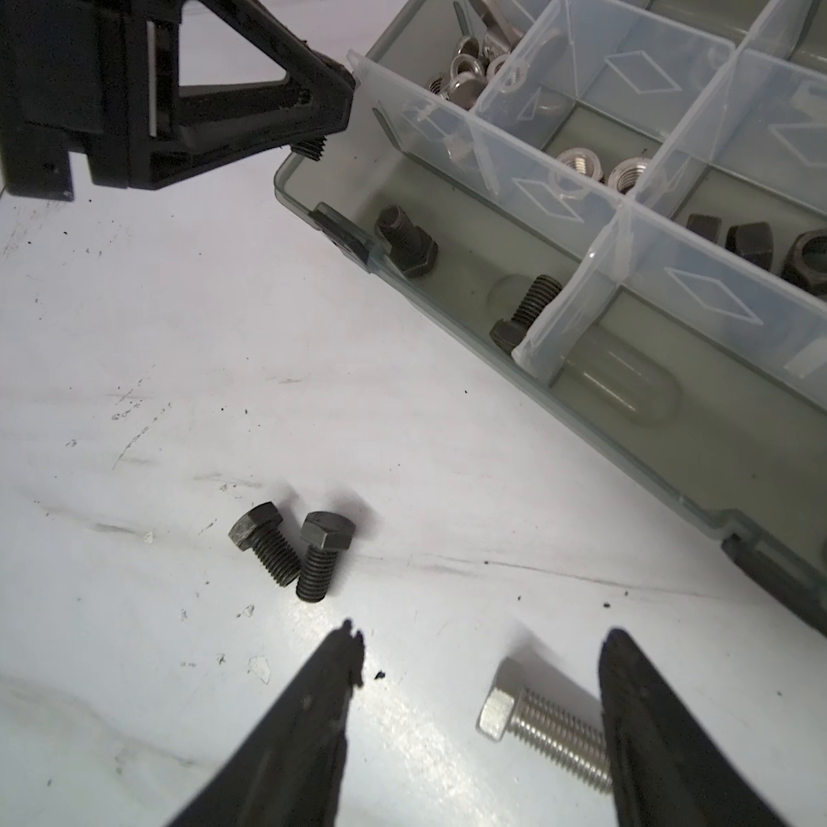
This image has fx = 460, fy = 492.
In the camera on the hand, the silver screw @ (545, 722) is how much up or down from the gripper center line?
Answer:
down 0.081 metres
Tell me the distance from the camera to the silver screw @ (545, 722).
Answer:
0.160 metres
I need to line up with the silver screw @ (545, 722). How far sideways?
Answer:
right 0.026 metres
